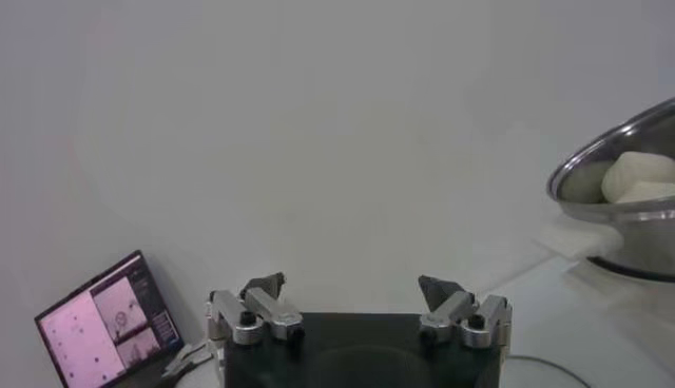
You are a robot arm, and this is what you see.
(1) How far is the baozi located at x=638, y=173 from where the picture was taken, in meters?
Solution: 0.394 meters.
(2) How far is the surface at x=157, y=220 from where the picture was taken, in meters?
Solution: 0.758 meters.
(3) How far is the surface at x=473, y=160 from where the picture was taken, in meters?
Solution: 0.659 meters.
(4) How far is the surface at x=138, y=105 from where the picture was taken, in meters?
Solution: 0.720 meters.
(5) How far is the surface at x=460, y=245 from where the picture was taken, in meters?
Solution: 0.690 meters.
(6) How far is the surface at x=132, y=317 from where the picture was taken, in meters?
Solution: 0.752 meters.
